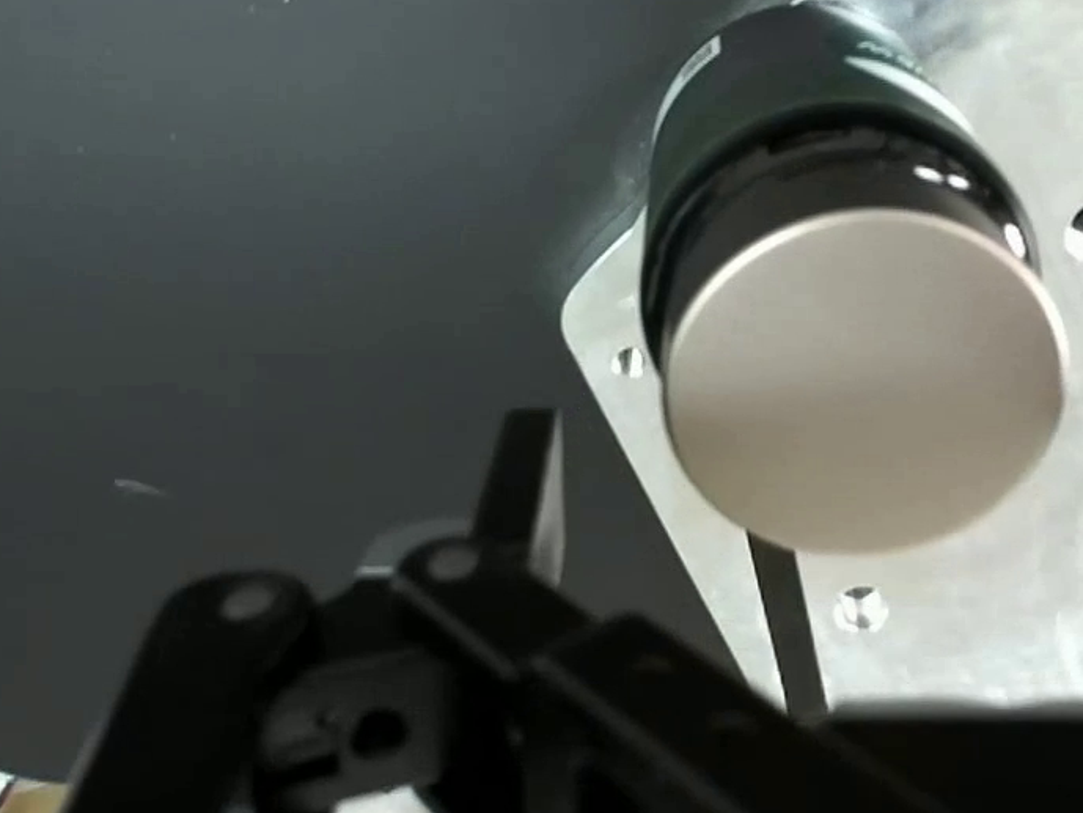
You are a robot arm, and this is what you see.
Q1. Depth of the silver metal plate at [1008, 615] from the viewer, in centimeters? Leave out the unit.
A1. 31.4

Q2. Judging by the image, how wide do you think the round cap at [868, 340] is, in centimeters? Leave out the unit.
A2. 5.3

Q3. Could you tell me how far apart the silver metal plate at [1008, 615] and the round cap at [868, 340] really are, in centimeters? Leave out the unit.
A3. 19.1

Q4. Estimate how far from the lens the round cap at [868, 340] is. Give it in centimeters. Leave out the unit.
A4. 15.3

